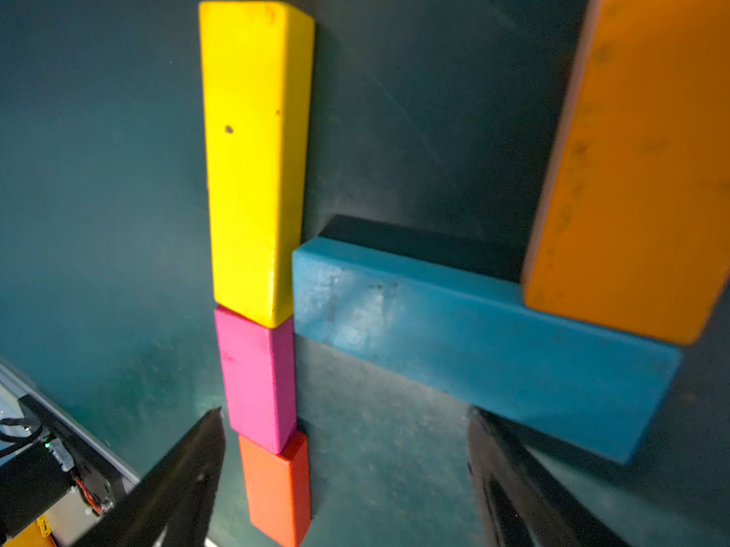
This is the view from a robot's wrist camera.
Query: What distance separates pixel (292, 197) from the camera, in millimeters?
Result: About 95 mm.
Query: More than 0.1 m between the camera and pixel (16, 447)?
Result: yes
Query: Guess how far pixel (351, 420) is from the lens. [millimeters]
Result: 128 mm from the camera.
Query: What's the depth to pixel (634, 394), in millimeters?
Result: The camera is 71 mm from pixel (634, 394).
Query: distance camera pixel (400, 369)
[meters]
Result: It's roughly 0.092 m from the lens.
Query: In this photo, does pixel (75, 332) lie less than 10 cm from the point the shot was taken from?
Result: no
